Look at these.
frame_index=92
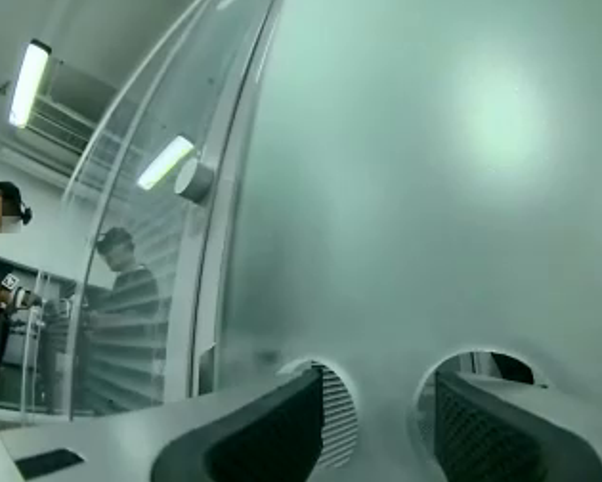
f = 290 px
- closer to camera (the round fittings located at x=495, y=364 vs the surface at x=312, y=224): the round fittings located at x=495, y=364
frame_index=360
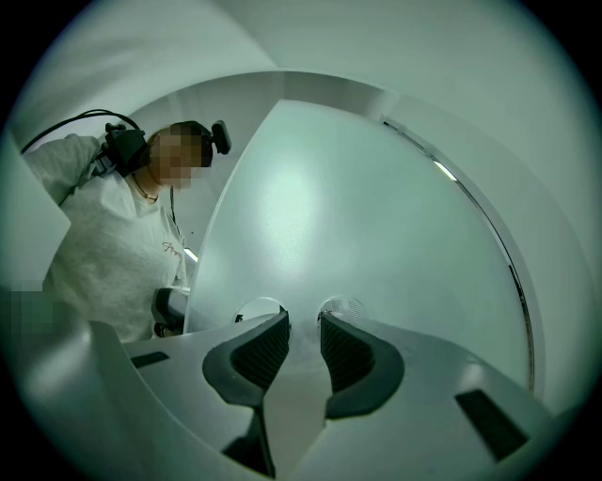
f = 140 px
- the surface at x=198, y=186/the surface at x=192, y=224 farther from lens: the surface at x=192, y=224
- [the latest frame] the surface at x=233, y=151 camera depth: 2027 mm
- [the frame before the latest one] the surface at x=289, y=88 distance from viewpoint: 202 mm
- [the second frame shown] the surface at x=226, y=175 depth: 2348 mm
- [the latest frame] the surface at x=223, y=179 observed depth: 2394 mm
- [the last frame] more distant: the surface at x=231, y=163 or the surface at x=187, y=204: the surface at x=187, y=204
